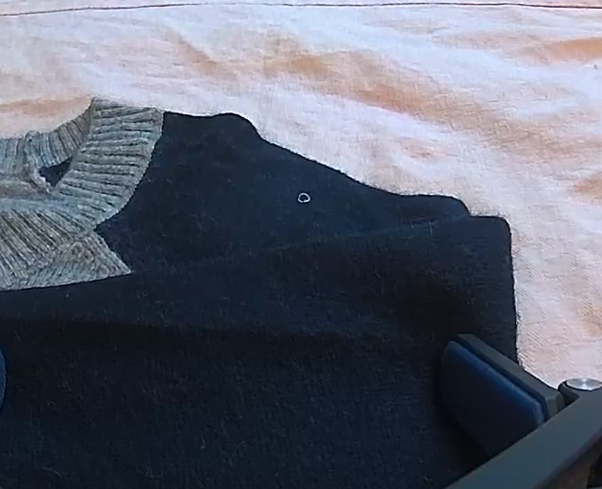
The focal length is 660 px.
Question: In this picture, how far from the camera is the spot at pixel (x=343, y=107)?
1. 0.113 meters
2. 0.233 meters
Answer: 2.

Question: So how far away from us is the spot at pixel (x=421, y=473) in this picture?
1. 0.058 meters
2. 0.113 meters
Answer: 2.

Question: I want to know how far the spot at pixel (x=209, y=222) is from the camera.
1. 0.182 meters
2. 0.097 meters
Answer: 1.

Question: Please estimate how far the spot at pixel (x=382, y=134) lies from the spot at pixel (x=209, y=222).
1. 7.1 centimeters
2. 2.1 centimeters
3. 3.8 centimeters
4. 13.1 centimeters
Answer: 1.

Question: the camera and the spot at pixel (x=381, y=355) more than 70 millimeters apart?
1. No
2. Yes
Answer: 2.

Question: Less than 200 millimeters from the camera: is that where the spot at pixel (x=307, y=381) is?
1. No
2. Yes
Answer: 2.

